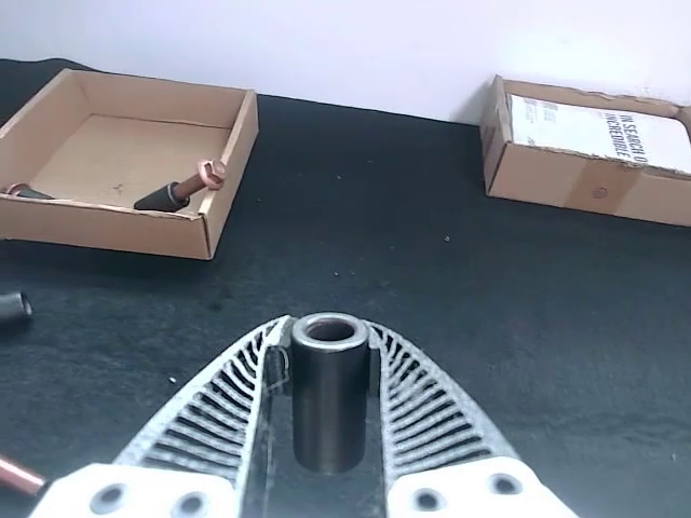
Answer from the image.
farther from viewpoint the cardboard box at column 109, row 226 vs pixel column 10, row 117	pixel column 10, row 117
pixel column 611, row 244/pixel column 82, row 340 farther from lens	pixel column 611, row 244
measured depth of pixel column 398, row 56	427 mm
